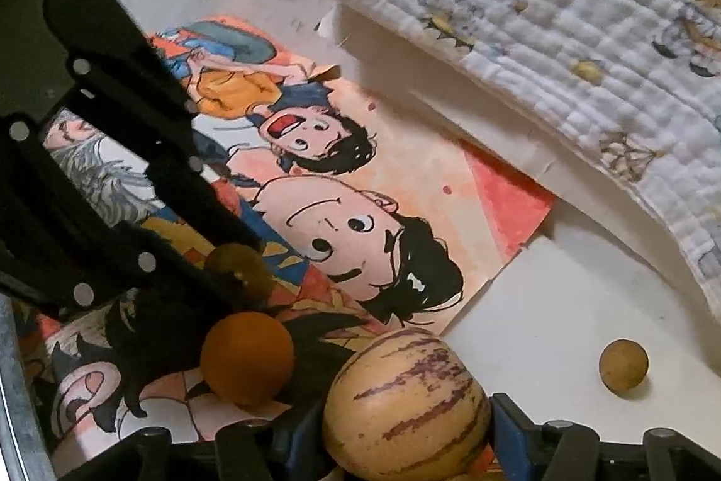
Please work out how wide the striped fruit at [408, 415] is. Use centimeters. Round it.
~5 centimeters

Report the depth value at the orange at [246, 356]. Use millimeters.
~153 millimeters

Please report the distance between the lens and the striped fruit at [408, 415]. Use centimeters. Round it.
~12 centimeters

